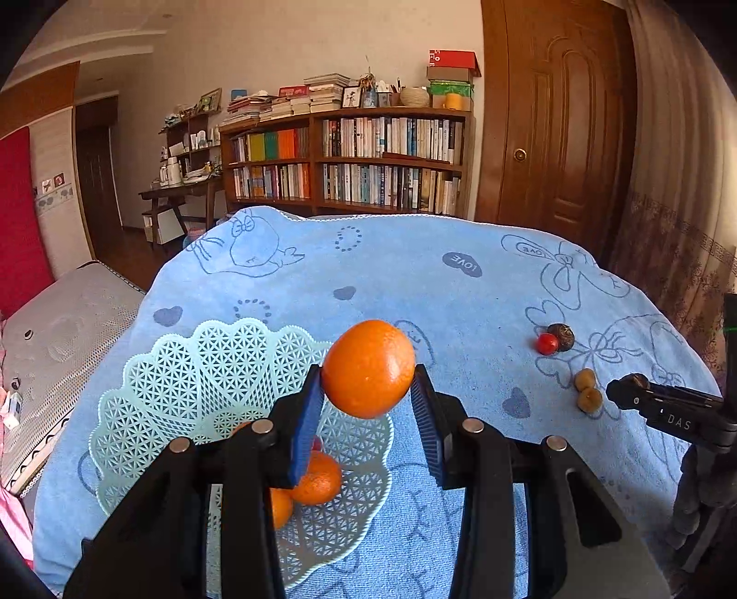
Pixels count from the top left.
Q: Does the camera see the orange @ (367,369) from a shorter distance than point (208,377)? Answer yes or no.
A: Yes.
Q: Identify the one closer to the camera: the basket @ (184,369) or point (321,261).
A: The basket @ (184,369).
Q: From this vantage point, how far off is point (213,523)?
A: Roughly 97 mm.
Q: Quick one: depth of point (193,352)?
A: Roughly 219 mm.
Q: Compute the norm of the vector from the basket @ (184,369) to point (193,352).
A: Roughly 17 mm.
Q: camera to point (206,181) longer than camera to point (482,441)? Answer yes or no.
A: Yes.
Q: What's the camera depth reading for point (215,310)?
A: Roughly 301 mm.
